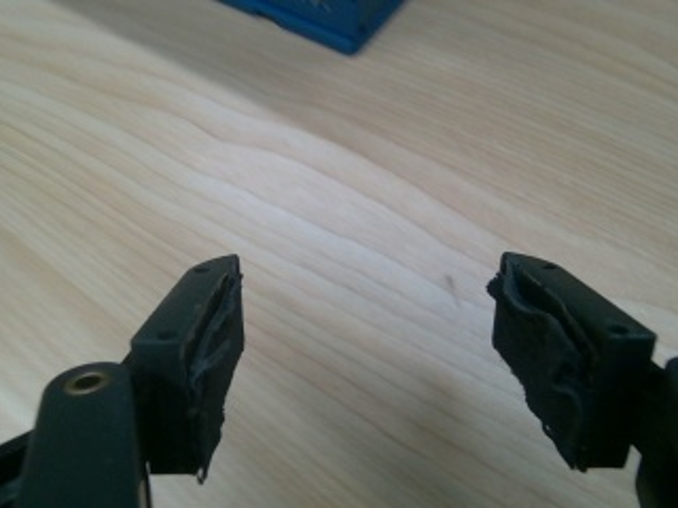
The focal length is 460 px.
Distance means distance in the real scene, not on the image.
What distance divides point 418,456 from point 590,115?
5.41 inches

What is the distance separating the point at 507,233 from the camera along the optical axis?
149 millimetres

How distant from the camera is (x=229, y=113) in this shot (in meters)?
0.176

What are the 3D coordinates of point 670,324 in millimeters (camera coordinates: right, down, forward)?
(96, 21, 134)

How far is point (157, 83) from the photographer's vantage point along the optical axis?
18.4 centimetres

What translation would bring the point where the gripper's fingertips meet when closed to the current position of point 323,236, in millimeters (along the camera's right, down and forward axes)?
(-12, -12, 37)

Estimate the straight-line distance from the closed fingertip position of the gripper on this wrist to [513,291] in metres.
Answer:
0.035

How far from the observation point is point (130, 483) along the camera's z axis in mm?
48

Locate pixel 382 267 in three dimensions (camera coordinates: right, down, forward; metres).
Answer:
(0.014, 0.004, 0.144)

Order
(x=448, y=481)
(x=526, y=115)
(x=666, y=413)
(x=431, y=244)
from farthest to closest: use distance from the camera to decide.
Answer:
1. (x=526, y=115)
2. (x=431, y=244)
3. (x=448, y=481)
4. (x=666, y=413)

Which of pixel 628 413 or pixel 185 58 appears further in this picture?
pixel 185 58

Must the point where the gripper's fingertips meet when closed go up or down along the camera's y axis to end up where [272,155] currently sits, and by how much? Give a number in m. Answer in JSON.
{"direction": "up", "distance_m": 0.042}

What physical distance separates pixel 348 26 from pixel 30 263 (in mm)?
145

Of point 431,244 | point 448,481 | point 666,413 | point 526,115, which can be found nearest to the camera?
point 666,413

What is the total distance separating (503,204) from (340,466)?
97 millimetres

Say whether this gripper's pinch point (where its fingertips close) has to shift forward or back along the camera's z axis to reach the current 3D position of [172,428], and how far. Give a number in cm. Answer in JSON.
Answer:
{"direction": "back", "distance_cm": 4.4}

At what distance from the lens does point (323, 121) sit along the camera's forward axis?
0.565ft

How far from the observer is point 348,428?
0.123 meters

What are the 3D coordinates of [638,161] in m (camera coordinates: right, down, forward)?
(0.105, -0.032, 0.162)

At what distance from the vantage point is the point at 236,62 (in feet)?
0.619

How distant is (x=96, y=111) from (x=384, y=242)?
12.4 cm

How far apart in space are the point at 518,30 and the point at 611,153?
69mm

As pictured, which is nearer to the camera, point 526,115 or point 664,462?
point 664,462

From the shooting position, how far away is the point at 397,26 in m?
0.197

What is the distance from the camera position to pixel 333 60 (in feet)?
0.615

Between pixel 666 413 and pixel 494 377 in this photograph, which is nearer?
pixel 666 413

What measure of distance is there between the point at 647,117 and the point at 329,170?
12.0cm
